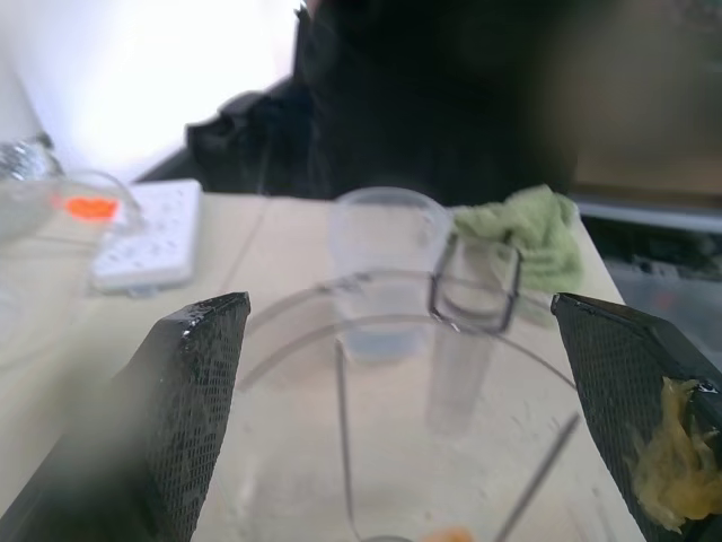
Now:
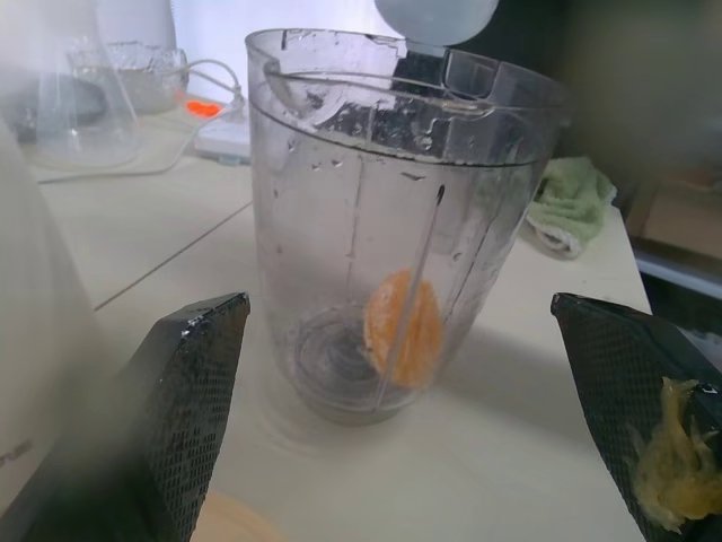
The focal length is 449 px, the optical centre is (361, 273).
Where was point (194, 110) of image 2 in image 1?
[79, 212]
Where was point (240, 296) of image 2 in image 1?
on the gripper
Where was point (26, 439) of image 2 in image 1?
out of view
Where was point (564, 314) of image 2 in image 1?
on the gripper
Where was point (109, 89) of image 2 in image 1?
out of view
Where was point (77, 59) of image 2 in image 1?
out of view
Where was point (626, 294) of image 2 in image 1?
hidden
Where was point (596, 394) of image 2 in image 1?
on the gripper
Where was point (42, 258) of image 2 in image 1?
out of view
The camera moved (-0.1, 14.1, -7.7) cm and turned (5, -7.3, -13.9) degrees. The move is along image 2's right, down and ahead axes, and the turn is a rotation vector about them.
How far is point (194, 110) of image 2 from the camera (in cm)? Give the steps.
Same point in image 1: (79, 212)
Lens distortion: small
Corrected for the turn = (79, 212) rotated by (-5, 7.3, 13.9) degrees = (172, 200)
Shift in y = 200 − 110 = 90 px
Pixels from centre = 200 − 273 = -73 px
Depth = (focal length × move down − pixels from centre × move ahead) ÷ shift = (449 × 14.1 − (-73) × (-7.7)) ÷ 90 = (6330.9 − 562.1) ÷ 90 = 5768.8 ÷ 90 = 64.1 cm
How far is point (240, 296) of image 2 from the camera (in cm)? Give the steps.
Same point in image 1: it moves with the camera, so can't triangulate
Estimated depth ≈ 9.8 cm
